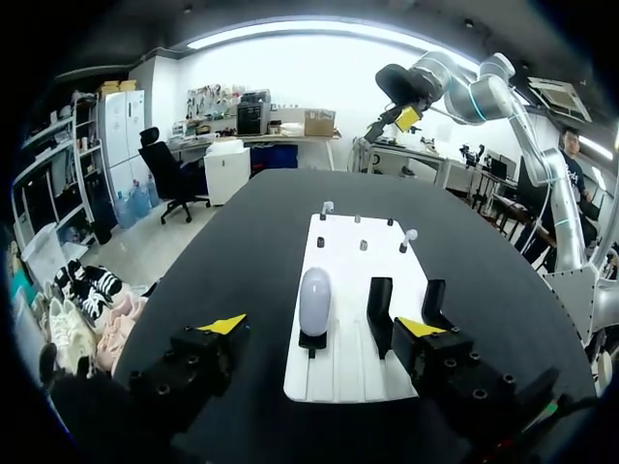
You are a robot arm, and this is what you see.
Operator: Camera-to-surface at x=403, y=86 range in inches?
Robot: Maybe 10.1 inches.
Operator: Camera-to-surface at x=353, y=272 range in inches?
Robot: Maybe 9.6 inches.
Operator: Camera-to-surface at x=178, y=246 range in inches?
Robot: Maybe 58.6 inches.
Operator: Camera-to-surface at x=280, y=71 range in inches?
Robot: Maybe 83.6 inches.
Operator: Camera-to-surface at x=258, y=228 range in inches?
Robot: Maybe 13.0 inches.
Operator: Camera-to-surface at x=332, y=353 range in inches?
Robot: Maybe 6.1 inches.
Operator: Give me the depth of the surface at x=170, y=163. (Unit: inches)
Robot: 56.4 inches.
